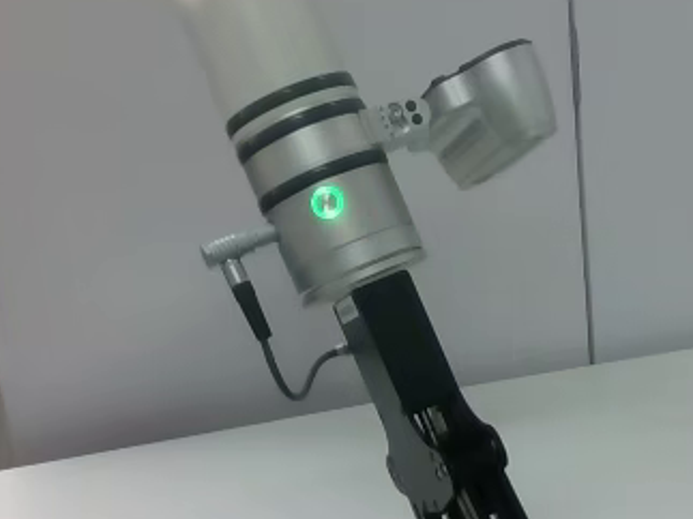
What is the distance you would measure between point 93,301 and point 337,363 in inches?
6.66

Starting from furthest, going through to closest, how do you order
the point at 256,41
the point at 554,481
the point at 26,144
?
the point at 26,144, the point at 554,481, the point at 256,41

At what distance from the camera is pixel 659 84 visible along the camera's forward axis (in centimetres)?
88.2

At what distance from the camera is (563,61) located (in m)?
0.868

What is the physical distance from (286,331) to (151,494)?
0.539 feet

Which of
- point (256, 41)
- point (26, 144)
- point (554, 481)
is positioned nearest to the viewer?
point (256, 41)

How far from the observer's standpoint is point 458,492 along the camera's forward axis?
1.839ft

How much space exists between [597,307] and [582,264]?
35mm

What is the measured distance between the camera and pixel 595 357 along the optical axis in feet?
3.031

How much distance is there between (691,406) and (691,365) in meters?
0.080

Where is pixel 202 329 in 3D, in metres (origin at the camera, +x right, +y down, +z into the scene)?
(-0.097, 0.047, 0.882)

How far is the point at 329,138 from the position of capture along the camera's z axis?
549 mm

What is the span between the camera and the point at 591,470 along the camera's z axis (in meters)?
0.727

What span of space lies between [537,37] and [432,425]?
0.383 metres

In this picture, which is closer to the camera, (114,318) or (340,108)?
(340,108)

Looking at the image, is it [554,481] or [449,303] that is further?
[449,303]

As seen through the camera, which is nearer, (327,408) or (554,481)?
(554,481)

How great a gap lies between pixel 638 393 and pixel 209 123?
32.9 cm

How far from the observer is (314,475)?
774 mm

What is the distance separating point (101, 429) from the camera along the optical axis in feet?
2.923

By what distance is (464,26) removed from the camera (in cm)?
85.2

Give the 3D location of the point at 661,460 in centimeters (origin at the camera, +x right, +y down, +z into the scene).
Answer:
(18.0, 11.5, 73.1)

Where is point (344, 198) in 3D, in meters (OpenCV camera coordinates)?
(-0.001, -0.026, 0.547)
